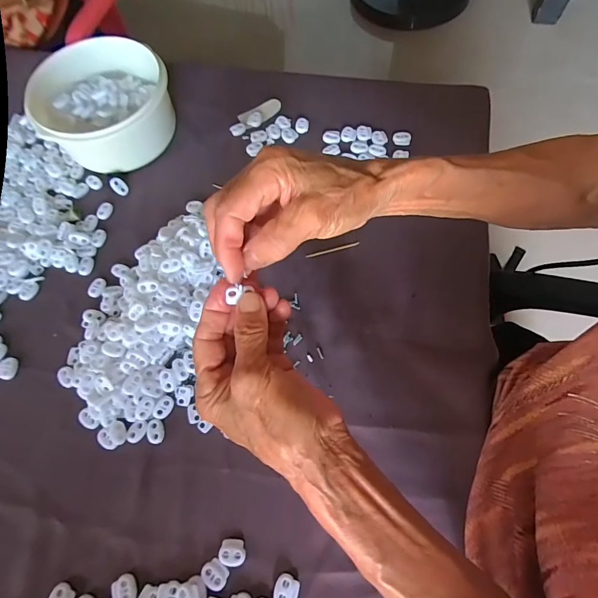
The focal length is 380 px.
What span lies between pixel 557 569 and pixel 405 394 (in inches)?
6.65

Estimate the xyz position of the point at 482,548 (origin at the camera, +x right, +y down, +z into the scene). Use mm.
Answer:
(145, 197, 303)

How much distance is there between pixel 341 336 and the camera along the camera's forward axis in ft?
1.302

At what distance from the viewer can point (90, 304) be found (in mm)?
422

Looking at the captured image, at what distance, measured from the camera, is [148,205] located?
0.470m

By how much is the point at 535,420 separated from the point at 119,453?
1.189ft

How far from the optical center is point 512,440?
0.989ft

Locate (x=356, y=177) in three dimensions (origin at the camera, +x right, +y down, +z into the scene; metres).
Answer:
(0.034, -0.071, 0.226)

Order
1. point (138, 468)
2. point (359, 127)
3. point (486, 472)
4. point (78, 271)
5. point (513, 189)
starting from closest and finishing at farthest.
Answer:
1. point (513, 189)
2. point (486, 472)
3. point (138, 468)
4. point (78, 271)
5. point (359, 127)

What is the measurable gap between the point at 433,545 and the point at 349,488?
0.066m

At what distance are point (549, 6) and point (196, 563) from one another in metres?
1.675

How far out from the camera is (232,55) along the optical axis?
2.037 meters

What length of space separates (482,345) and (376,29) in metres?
1.357

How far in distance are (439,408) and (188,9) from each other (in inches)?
86.99

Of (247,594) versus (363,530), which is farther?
(247,594)

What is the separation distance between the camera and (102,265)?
438 mm

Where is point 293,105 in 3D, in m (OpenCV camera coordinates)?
(-0.007, -0.256, 0.508)

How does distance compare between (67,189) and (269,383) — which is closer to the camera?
(269,383)

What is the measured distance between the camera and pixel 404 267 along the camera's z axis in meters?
0.410

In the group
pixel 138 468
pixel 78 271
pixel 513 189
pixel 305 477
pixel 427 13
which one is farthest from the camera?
pixel 427 13

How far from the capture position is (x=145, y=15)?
5.745 ft

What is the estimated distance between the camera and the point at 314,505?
21.2 cm
